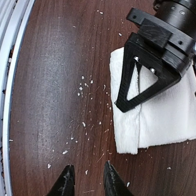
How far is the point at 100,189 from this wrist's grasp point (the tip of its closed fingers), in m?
0.11

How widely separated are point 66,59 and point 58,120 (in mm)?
85

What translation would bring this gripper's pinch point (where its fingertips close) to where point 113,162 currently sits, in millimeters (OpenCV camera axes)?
(27, 34, 82)

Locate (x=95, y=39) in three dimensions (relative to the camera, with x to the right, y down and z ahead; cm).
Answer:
(-0.3, -8.6, 19.2)

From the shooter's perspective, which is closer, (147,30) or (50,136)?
(147,30)

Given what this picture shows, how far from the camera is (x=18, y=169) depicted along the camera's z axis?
0.17 metres

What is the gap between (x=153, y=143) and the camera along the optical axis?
0.547 feet

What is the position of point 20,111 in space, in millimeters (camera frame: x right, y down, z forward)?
(-110, 20, 176)

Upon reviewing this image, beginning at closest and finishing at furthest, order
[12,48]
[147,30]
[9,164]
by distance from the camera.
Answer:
[147,30], [9,164], [12,48]

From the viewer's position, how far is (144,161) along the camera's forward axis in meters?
0.18

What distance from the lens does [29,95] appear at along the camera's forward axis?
7.06 inches

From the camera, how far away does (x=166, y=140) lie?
168 mm

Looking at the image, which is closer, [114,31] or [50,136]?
[50,136]

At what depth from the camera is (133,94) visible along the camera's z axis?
0.16m

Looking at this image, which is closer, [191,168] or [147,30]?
[147,30]

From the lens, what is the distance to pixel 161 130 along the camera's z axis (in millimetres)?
167

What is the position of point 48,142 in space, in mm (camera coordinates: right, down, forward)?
(-67, 61, 173)

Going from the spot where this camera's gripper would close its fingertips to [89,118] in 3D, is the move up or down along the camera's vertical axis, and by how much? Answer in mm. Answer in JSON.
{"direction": "up", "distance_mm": 28}

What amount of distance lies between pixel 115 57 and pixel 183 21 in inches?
3.65

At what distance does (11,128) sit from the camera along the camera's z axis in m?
0.17

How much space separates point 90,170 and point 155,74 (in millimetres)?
146

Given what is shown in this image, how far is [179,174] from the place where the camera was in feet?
0.57

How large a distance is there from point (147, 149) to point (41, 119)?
15.4cm

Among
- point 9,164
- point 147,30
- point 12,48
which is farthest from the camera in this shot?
point 12,48

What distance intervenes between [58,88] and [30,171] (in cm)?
13.1

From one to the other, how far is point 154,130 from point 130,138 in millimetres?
36

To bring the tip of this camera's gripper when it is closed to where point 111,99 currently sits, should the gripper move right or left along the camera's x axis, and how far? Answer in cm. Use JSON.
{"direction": "right", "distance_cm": 2.3}
